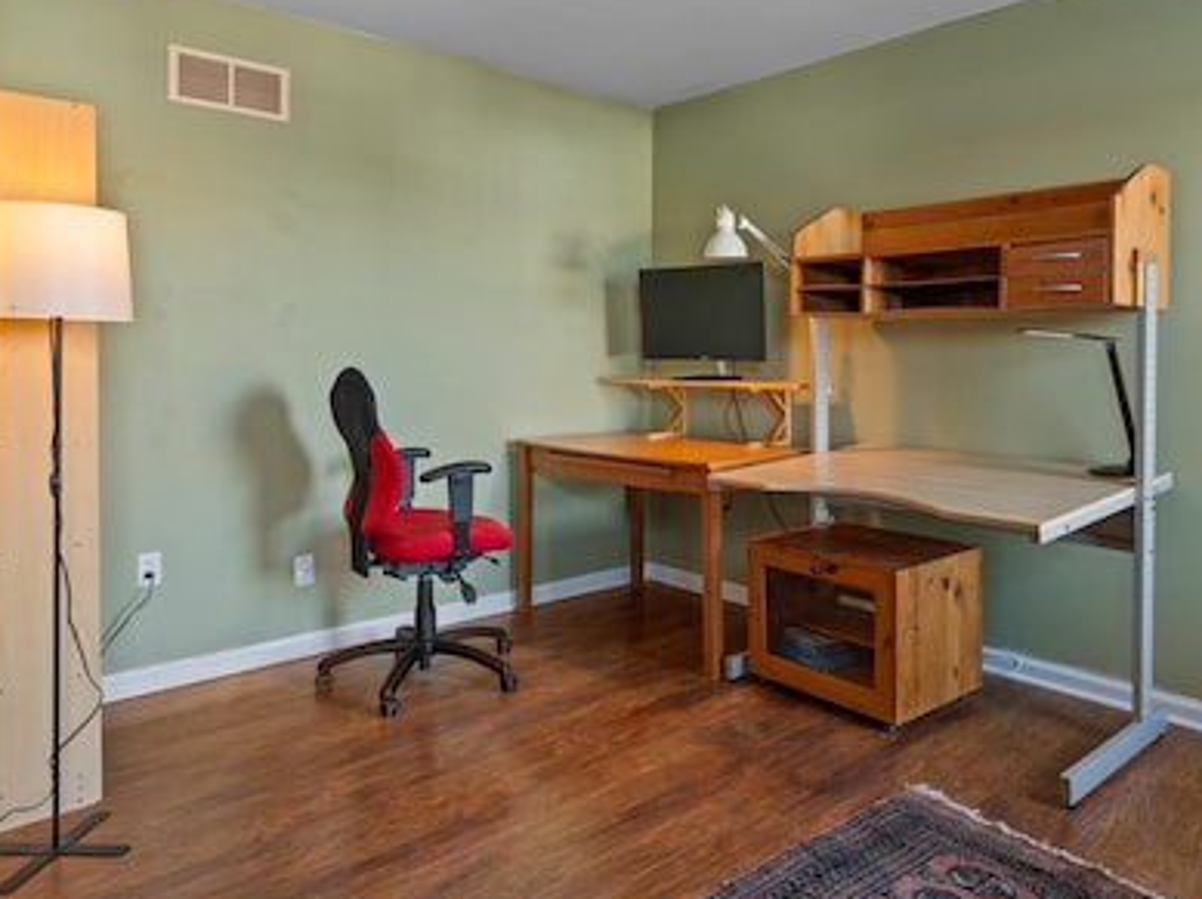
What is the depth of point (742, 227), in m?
3.453
